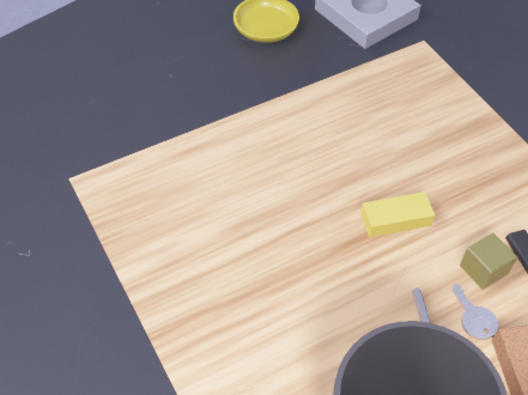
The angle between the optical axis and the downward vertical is 37°.
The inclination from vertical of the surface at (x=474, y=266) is 1°.
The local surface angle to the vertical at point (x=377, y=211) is 90°.
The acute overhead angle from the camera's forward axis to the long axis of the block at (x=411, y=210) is 77°.
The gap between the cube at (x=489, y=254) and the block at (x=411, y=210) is 4 centimeters.
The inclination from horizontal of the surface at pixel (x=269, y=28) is 0°.
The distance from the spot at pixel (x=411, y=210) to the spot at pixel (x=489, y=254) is 6 centimeters.
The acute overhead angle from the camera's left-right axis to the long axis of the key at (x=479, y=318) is 49°.
